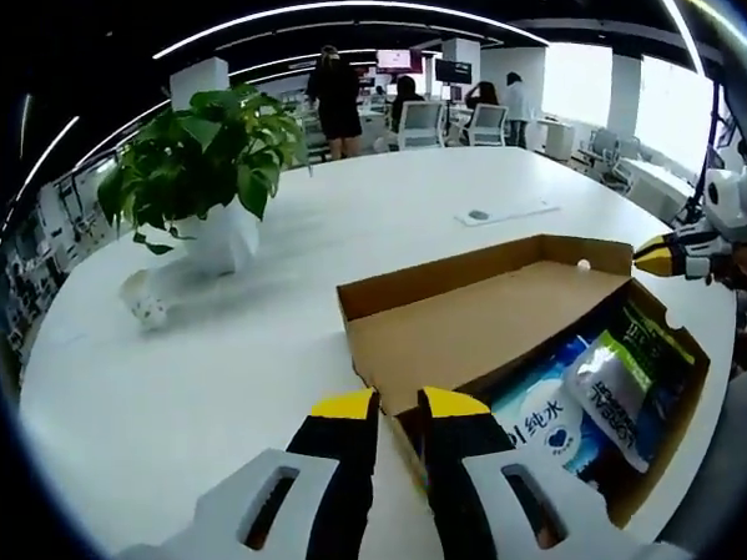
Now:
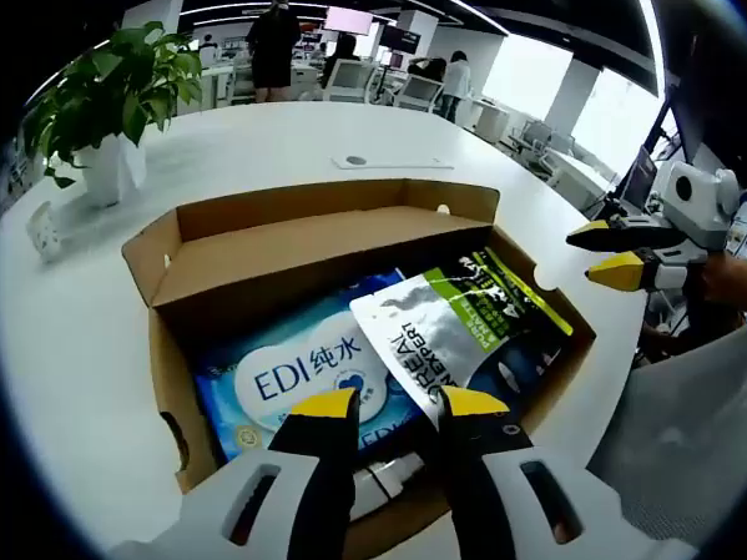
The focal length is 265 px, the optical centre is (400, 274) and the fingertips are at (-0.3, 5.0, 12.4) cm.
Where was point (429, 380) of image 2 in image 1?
[616, 422]
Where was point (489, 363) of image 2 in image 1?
[647, 401]
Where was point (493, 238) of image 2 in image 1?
[632, 290]
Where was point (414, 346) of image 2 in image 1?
[606, 398]
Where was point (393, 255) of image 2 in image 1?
[576, 325]
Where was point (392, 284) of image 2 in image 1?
[581, 352]
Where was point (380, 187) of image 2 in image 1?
[523, 248]
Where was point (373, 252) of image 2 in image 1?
[567, 328]
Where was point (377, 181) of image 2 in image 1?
[518, 241]
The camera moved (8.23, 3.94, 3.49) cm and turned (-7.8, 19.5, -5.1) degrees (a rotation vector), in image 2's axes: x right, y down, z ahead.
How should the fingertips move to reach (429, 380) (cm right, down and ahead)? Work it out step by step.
Same point in image 1: (616, 422)
Lens distortion: too large to triangulate
Depth ≈ 14.5 cm
Right of the camera ≈ 1.7 cm
Down from the camera ≈ 6.2 cm
From the fingertips = (right, down, depth) − fingertips = (1.7, 6.2, 14.5) − (-0.3, 5.0, 12.4) = (2.0, 1.2, 2.1) cm
Between the fingers? no
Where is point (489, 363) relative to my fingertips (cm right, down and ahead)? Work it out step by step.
Same point in image 1: (647, 401)
Lens distortion: too large to triangulate
Depth ≈ 16.4 cm
Right of the camera ≈ 6.0 cm
Down from the camera ≈ 6.0 cm
From the fingertips = (right, down, depth) − fingertips = (6.0, 6.0, 16.4) − (-0.3, 5.0, 12.4) = (6.3, 1.0, 4.0) cm
Between the fingers? no
